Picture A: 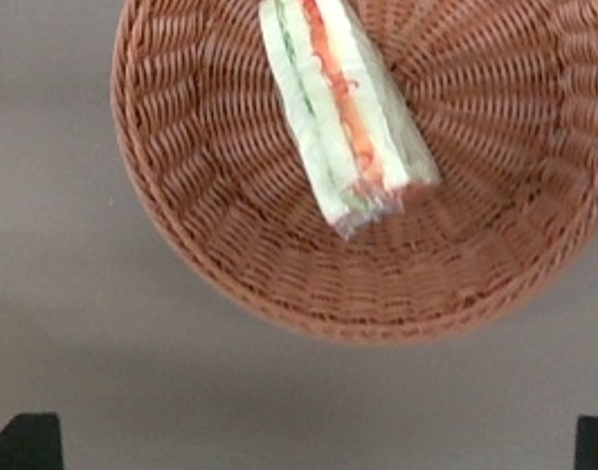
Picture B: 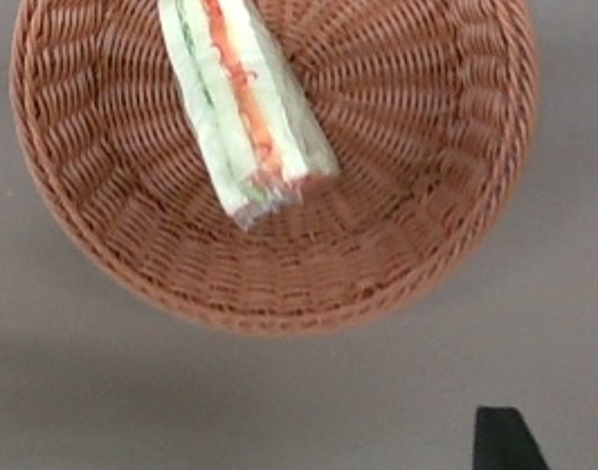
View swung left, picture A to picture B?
no
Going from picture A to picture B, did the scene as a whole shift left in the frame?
yes
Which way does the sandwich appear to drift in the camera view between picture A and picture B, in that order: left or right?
left
